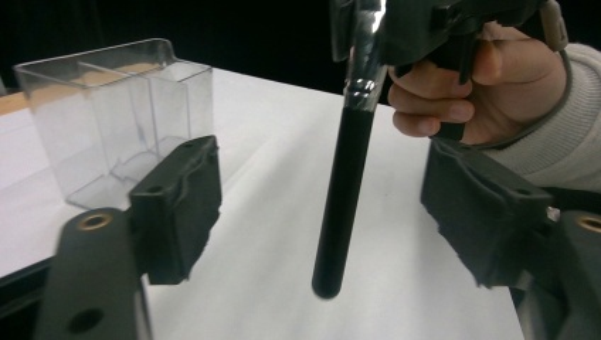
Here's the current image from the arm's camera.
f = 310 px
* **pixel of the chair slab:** Not in this picture
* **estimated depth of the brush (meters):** 0.114
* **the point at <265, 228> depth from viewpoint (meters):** 0.239
